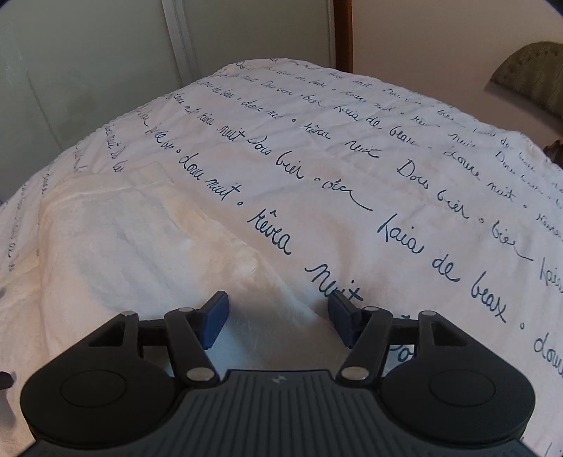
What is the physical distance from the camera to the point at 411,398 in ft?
0.148

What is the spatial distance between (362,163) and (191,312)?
15.7 centimetres

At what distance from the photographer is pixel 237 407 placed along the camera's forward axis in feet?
0.151

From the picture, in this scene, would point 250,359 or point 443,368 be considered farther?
point 250,359

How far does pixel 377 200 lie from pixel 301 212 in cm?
5.0

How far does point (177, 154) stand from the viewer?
0.205 metres

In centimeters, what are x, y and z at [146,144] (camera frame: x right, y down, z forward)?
(-14.0, -9.6, 22.9)

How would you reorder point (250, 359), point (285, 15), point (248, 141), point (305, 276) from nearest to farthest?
point (250, 359)
point (305, 276)
point (248, 141)
point (285, 15)

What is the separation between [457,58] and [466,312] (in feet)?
3.856

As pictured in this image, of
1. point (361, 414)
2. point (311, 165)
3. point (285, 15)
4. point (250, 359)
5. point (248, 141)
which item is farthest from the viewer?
point (285, 15)

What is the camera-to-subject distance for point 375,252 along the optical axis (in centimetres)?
13.6

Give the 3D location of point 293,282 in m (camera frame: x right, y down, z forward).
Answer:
(0.005, 0.021, 0.122)

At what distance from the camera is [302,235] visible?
143mm

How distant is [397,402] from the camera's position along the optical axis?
4.5cm

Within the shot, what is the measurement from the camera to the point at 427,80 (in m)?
0.899

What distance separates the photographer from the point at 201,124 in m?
0.239

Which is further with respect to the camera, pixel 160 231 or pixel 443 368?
pixel 160 231

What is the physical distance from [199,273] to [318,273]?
0.199 feet

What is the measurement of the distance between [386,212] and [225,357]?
0.120 metres

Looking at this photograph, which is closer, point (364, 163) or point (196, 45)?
point (364, 163)

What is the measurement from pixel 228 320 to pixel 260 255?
0.120ft

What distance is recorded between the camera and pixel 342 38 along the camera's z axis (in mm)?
1015

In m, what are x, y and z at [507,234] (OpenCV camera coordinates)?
(0.152, -0.003, 0.130)
